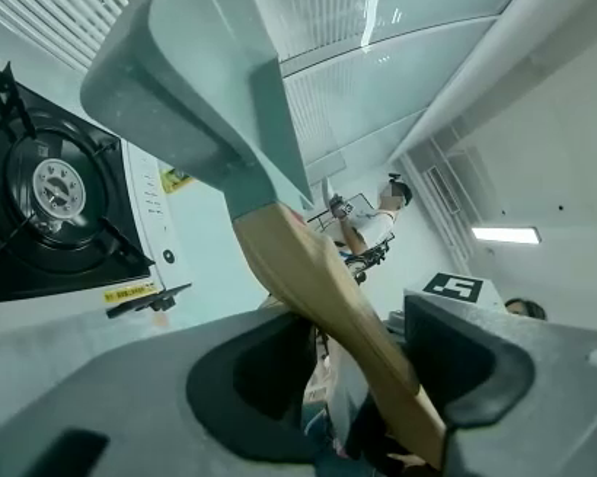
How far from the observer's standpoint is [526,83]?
1002 mm

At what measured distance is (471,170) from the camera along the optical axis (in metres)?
2.53

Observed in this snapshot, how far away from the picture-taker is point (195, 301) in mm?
458

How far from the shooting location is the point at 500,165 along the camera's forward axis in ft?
6.29

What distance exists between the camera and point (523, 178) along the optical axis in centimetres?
165.6

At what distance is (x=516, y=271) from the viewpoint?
2.58m

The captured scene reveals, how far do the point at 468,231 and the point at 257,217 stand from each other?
13.550 ft

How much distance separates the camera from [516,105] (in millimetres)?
1241

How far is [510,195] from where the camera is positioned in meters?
2.01

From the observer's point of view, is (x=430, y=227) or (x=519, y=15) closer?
(x=519, y=15)

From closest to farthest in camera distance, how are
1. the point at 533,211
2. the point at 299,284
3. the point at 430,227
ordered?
the point at 299,284
the point at 533,211
the point at 430,227

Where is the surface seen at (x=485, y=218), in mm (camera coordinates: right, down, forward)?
(3014, -203, 2778)

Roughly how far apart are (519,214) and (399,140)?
199.0 cm

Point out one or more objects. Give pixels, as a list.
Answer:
- burner [51,186]

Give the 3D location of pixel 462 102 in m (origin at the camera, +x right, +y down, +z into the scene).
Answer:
(1.711, -1.447, 1.637)

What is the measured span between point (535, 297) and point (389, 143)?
11.772ft

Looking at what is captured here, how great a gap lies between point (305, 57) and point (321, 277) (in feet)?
2.62

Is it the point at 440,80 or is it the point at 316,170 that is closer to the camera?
the point at 440,80
